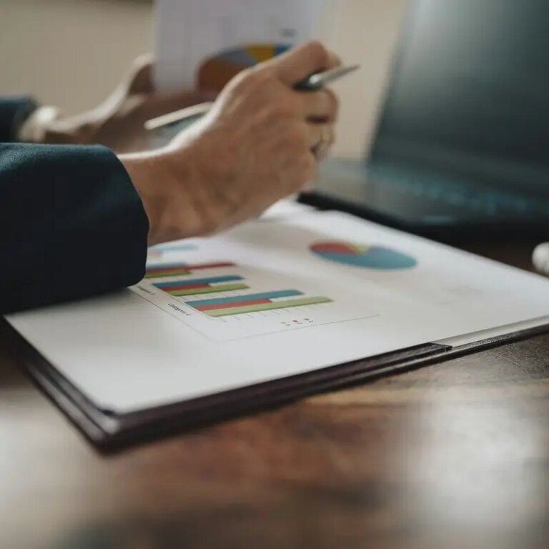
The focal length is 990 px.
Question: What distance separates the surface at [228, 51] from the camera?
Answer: Roughly 67.0 centimetres

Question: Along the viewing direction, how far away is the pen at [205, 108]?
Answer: Roughly 58.5 centimetres

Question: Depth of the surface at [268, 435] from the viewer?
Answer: Roughly 36.2 centimetres

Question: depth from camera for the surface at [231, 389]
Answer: Roughly 37.5 centimetres

